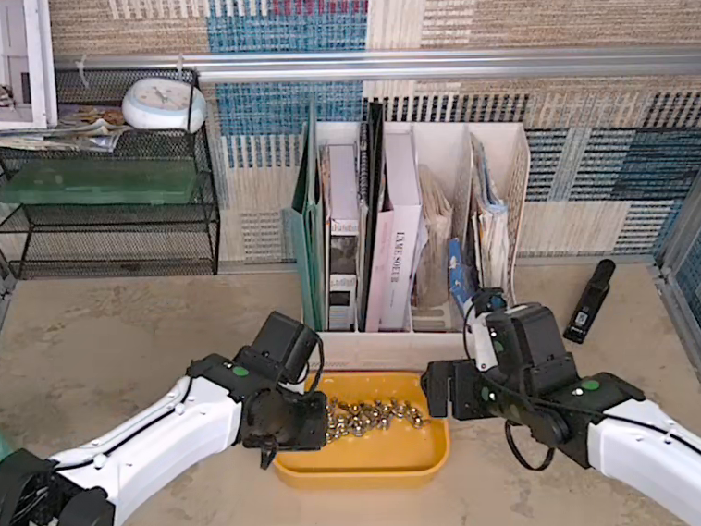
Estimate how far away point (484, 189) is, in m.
0.966
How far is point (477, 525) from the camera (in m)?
0.930
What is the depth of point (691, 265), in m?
1.220
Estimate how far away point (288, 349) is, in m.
0.726
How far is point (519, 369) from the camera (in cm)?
67.5
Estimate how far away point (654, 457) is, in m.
0.555
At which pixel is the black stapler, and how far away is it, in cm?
(595, 292), 113.3 cm
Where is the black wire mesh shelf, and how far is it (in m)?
(100, 193), 0.955 m
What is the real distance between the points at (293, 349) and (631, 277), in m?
0.767
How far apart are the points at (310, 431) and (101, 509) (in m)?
0.365
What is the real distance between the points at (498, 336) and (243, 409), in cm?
26.3
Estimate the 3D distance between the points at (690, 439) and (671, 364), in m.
0.606
